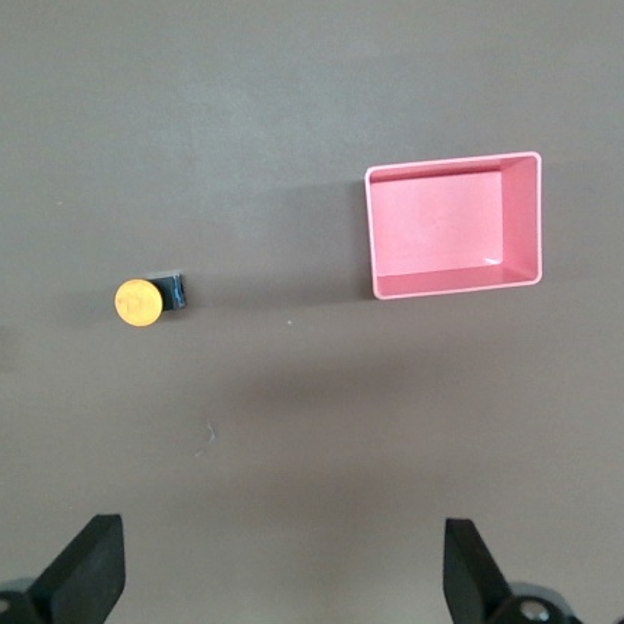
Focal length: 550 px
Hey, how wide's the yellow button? Maybe 0.038 meters.
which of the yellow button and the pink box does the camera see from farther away Probably the pink box.
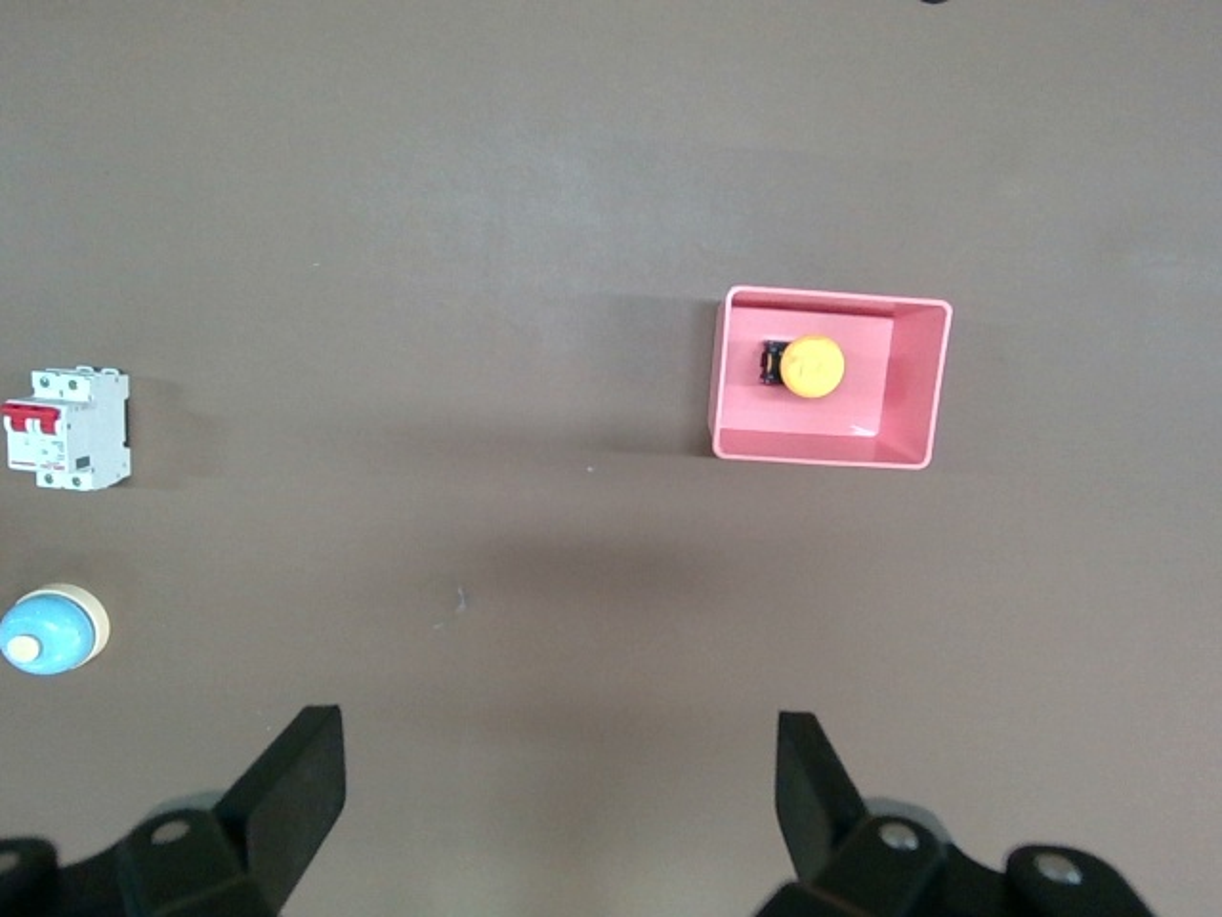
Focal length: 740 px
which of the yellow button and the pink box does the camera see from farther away Probably the pink box.
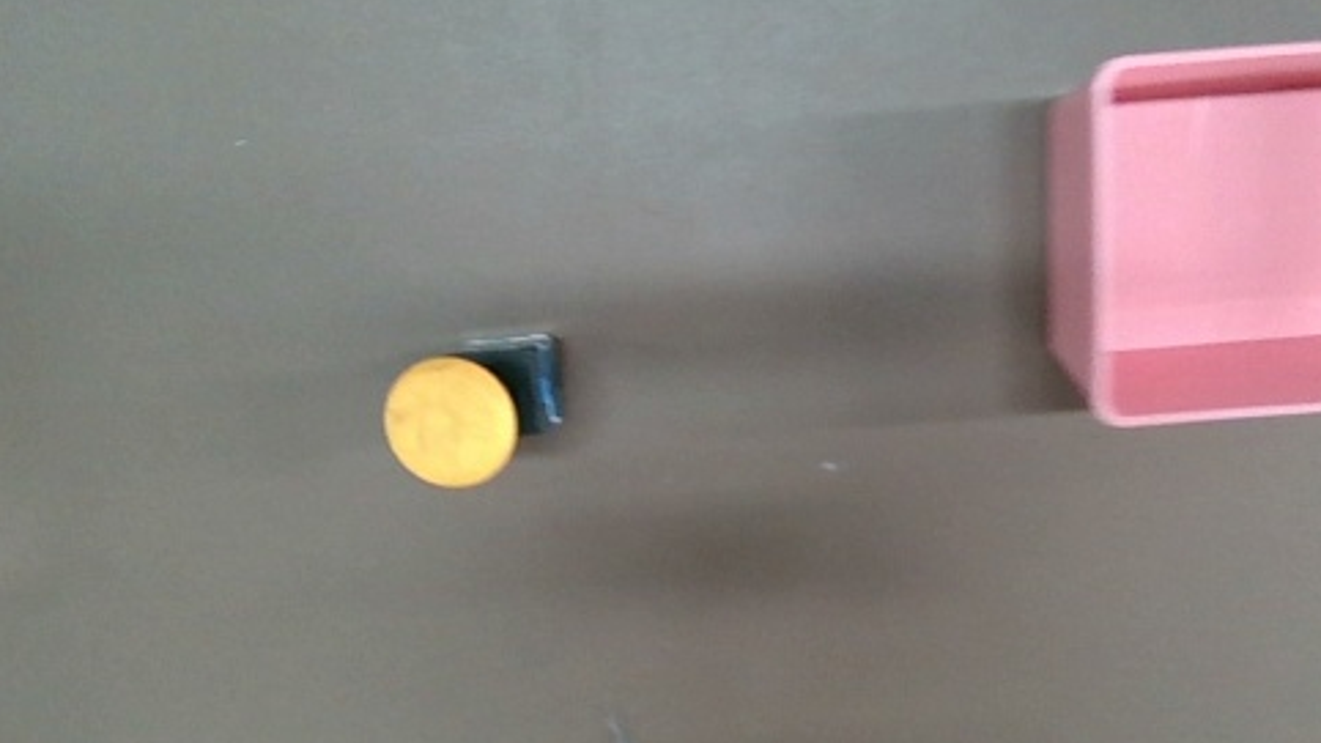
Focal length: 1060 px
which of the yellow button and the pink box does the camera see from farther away Probably the pink box.
